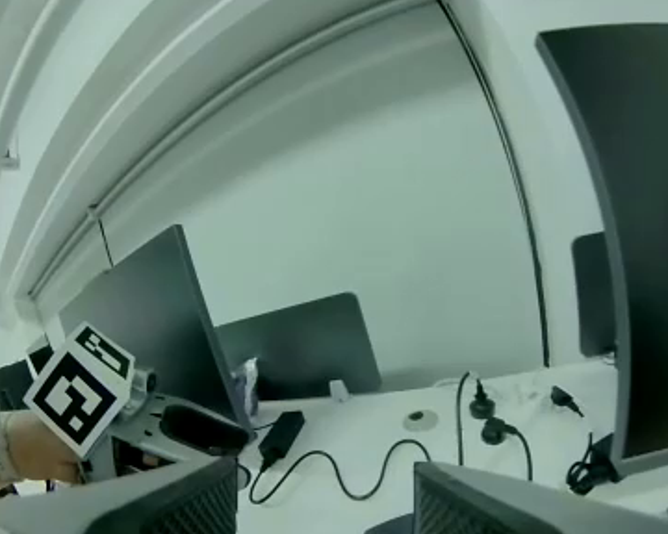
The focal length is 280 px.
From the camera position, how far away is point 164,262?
13.93 inches

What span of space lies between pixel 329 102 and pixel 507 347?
878mm

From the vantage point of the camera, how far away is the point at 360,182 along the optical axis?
0.807m

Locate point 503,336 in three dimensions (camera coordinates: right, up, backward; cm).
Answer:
(48.9, -18.1, -71.5)

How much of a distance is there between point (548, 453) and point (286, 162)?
93.8 centimetres

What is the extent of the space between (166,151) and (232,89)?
39.0 centimetres

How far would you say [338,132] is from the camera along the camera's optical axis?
80.9cm

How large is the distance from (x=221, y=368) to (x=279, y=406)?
1.263 feet

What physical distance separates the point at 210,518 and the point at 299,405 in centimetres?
64.8

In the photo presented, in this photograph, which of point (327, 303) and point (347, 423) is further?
point (327, 303)

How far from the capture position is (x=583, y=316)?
42.5cm

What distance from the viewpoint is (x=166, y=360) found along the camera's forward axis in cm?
37.3

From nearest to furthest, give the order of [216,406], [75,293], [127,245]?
[216,406], [127,245], [75,293]

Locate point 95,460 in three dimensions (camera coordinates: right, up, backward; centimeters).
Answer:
(-18.1, -13.5, -13.6)

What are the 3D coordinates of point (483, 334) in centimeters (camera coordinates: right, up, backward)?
(43.2, -18.0, -73.4)

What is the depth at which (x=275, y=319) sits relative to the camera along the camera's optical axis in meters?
0.645

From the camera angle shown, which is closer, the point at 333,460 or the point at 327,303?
the point at 333,460

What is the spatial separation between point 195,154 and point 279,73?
415 millimetres

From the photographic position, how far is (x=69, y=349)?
147 mm

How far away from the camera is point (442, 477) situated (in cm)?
6.2

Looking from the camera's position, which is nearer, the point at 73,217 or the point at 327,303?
the point at 327,303

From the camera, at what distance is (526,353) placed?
0.695 metres

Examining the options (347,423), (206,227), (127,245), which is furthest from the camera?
(127,245)
